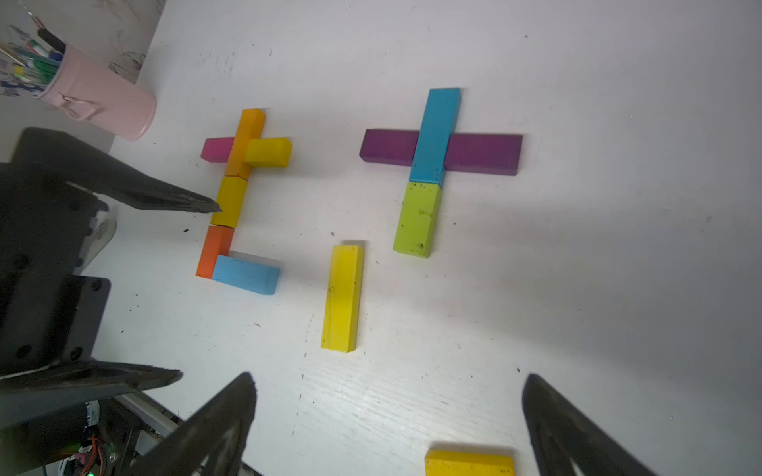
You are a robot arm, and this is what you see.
<question>which way to nudge the arm for the short yellow block @ (x=345, y=281), left or right</question>
<answer>That's left.</answer>
<question>Left or right: where is the purple block @ (x=477, y=152) relative to the jaws?</question>
<answer>Pretty sure it's right.</answer>
<question>Range to the short yellow block @ (x=345, y=281)?</question>
<answer>That's 251 millimetres.</answer>
<question>what depth is the long teal block @ (x=443, y=104) at</question>
<answer>It's about 254 millimetres away.</answer>
<question>In the gripper frame, what's the up/down move from the current aim to the long teal block @ (x=443, y=104)?</question>
<answer>Move 79 millimetres up.</answer>
<question>Looking down the gripper's axis, how far ahead of the tips is the purple block @ (x=477, y=152)?</question>
<answer>That'd be 175 millimetres.</answer>
<question>What is the up/down distance the TCP must travel in the tool frame to align with the purple block @ (x=477, y=152)?</question>
<answer>Jog 45 millimetres up.</answer>
